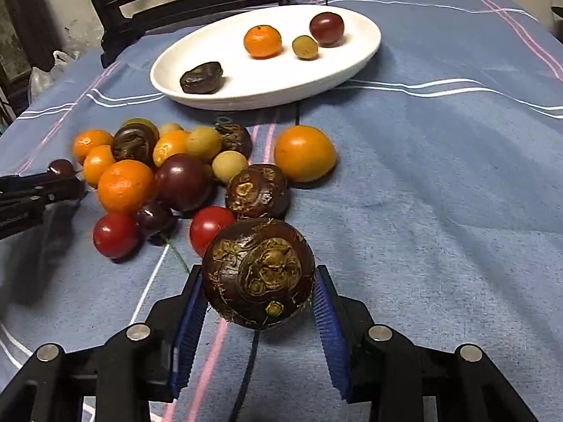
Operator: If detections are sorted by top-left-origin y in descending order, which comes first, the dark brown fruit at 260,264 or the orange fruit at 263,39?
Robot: The dark brown fruit.
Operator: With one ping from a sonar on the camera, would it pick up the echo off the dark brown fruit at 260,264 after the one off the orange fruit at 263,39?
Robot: No.
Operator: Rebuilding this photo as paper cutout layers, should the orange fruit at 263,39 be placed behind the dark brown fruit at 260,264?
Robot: Yes.
